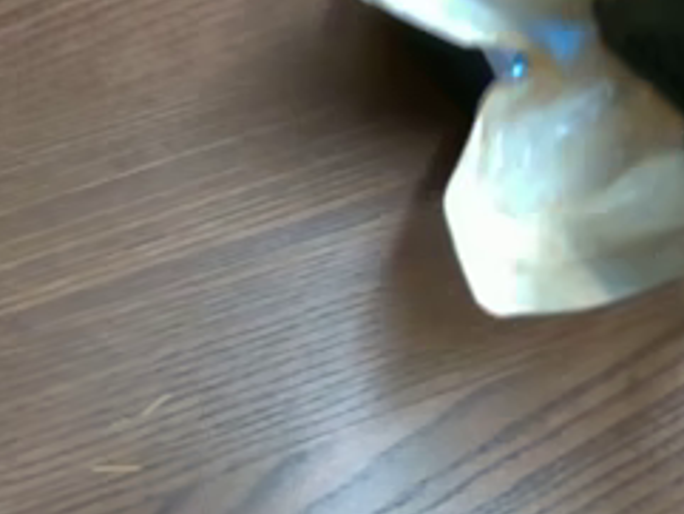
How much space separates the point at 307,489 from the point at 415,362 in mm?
68

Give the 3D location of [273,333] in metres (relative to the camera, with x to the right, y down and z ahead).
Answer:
(-0.027, 0.032, 0.378)

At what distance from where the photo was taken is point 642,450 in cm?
36.8

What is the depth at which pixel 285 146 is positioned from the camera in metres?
0.41

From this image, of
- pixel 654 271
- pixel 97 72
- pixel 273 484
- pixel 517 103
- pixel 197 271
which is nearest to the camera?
pixel 517 103

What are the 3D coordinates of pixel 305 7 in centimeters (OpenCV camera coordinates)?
(-1.6, -11.4, 43.1)

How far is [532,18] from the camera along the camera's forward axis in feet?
0.95

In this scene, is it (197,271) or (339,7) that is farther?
(339,7)

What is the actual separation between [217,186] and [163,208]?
0.081 feet

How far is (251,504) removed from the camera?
354 millimetres

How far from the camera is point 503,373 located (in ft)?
1.24

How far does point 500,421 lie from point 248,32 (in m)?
0.21

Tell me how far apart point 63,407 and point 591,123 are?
0.23 meters

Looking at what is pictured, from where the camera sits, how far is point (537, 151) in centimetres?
29.6

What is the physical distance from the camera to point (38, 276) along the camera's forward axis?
381 millimetres

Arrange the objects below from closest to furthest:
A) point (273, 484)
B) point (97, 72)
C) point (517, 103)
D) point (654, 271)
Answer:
point (517, 103)
point (654, 271)
point (273, 484)
point (97, 72)

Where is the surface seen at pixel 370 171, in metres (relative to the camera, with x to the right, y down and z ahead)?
(0.013, -0.037, 0.405)

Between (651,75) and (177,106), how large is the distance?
0.706ft

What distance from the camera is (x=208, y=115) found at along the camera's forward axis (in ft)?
1.34

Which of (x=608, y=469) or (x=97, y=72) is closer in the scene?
(x=608, y=469)

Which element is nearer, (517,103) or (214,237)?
(517,103)

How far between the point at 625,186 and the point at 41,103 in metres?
0.25

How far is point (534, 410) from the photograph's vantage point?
372 mm
